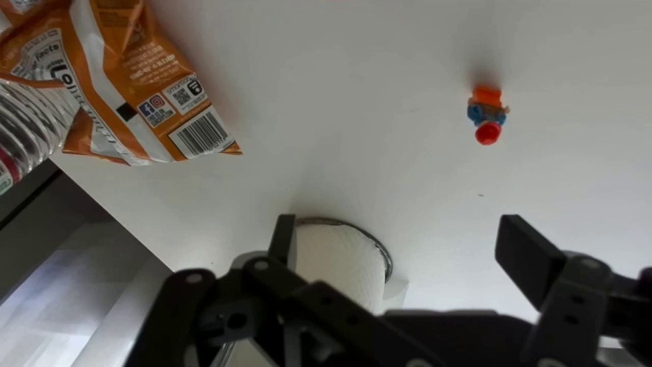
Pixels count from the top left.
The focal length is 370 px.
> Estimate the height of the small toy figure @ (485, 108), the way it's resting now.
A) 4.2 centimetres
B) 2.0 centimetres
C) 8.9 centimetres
A
